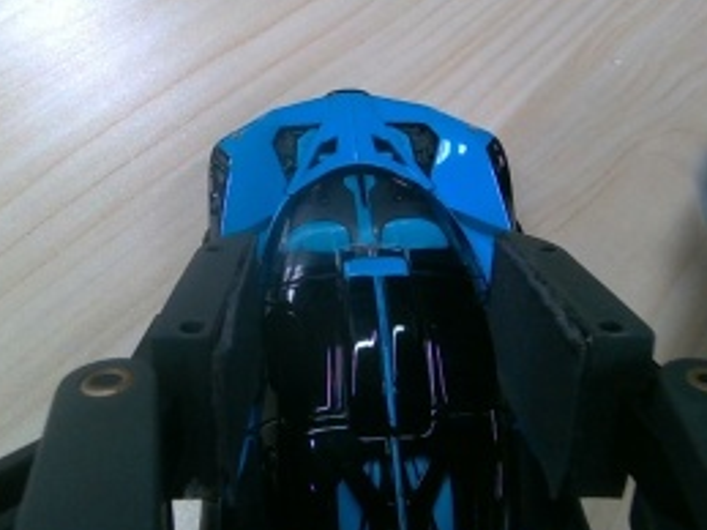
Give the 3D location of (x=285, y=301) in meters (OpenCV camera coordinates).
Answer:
(-0.011, 0.006, 0.093)

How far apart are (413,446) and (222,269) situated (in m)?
0.037

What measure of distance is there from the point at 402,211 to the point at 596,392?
0.045 meters

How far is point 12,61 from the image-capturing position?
17.1 centimetres

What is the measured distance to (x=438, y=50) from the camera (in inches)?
7.21

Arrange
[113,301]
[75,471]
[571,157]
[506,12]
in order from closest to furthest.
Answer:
[75,471]
[113,301]
[571,157]
[506,12]

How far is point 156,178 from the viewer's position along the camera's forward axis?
15.4 cm

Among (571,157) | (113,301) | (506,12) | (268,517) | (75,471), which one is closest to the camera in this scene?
(75,471)

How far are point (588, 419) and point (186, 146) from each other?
126mm

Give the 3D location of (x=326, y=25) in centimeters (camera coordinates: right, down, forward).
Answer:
(-0.9, -7.6, 18.5)

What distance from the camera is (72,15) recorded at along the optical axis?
181 millimetres

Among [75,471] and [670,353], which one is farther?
[670,353]

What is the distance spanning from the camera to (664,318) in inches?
5.70

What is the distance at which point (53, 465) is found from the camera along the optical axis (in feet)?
0.178

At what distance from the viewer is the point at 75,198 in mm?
150

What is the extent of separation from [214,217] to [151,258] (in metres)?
0.038

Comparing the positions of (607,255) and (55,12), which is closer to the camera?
(607,255)

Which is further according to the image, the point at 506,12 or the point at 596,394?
the point at 506,12

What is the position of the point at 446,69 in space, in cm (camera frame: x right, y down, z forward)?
(2.8, -5.9, 17.9)

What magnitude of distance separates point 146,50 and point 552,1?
0.133m

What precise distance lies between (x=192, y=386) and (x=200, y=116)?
0.115m

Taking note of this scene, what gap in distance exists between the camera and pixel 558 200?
0.522 ft

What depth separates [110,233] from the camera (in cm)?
14.5
